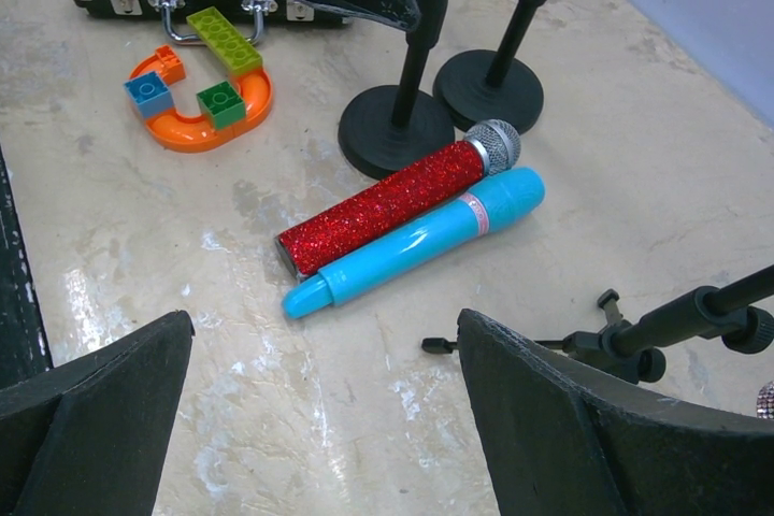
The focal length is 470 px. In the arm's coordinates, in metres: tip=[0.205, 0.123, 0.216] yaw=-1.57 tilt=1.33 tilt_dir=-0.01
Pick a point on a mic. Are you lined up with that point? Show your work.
Mic: pixel (319, 241)
Spot straight below the gripper: (313, 447)
Offset right in the picture ≈ 0.003 m
Offset up in the picture ≈ 0.144 m
Picture right, in the arm's axes = (cos(yaw), sin(yaw)) = (cos(-1.57), sin(-1.57)) = (0.001, -1.000)
Picture up, in the arm's axes = (-sin(yaw), cos(yaw)) = (1.000, 0.001)
Move = offset right × picture right + offset up × picture up = 0.003 × (0.001, -1.000) + 0.144 × (1.000, 0.001) = (0.144, -0.003) m
Goal = tip + move = (0.205, 0.123) + (0.144, -0.003) = (0.349, 0.120) m
Length of the move = √(0.144² + (-0.003)²) = 0.144 m
Lined up (within 0.02 m)? 0.144 ≥ 0.02, so no
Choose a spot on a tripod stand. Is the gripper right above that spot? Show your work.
Tripod stand: pixel (708, 314)
Spot straight below the gripper: (313, 447)
Offset right in the picture ≈ 0.171 m
Offset up in the picture ≈ 0.030 m
Picture right, in the arm's axes = (cos(yaw), sin(yaw)) = (cos(-1.57), sin(-1.57)) = (0.001, -1.000)
Picture up, in the arm's axes = (-sin(yaw), cos(yaw)) = (1.000, 0.001)
Move = offset right × picture right + offset up × picture up = 0.171 × (0.001, -1.000) + 0.030 × (1.000, 0.001) = (0.030, -0.171) m
Goal = tip + move = (0.205, 0.123) + (0.030, -0.171) = (0.235, -0.048) m
Length of the move = √(0.030² + (-0.171)²) = 0.174 m
Lined up (within 0.02 m)? 0.174 ≥ 0.02, so no
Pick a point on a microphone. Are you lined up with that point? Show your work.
Microphone: pixel (503, 198)
Spot straight below the gripper: (313, 447)
Offset right in the picture ≈ 0.150 m
Offset up in the picture ≈ 0.181 m
Picture right, in the arm's axes = (cos(yaw), sin(yaw)) = (cos(-1.57), sin(-1.57)) = (0.001, -1.000)
Picture up, in the arm's axes = (-sin(yaw), cos(yaw)) = (1.000, 0.001)
Move = offset right × picture right + offset up × picture up = 0.150 × (0.001, -1.000) + 0.181 × (1.000, 0.001) = (0.181, -0.150) m
Goal = tip + move = (0.205, 0.123) + (0.181, -0.150) = (0.386, -0.027) m
Length of the move = √(0.181² + (-0.150)²) = 0.235 m
Lined up (within 0.02 m)? 0.235 ≥ 0.02, so no
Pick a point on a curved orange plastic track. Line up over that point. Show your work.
Curved orange plastic track: pixel (183, 133)
Spot straight below the gripper: (313, 447)
Offset right in the picture ≈ -0.123 m
Offset up in the picture ≈ 0.264 m
Picture right, in the arm's axes = (cos(yaw), sin(yaw)) = (cos(-1.57), sin(-1.57)) = (0.001, -1.000)
Picture up, in the arm's axes = (-sin(yaw), cos(yaw)) = (1.000, 0.001)
Move = offset right × picture right + offset up × picture up = -0.123 × (0.001, -1.000) + 0.264 × (1.000, 0.001) = (0.264, 0.123) m
Goal = tip + move = (0.205, 0.123) + (0.264, 0.123) = (0.469, 0.246) m
Length of the move = √(0.264² + 0.123²) = 0.291 m
Lined up to begin with (within 0.02 m)? 0.291 ≥ 0.02, so no
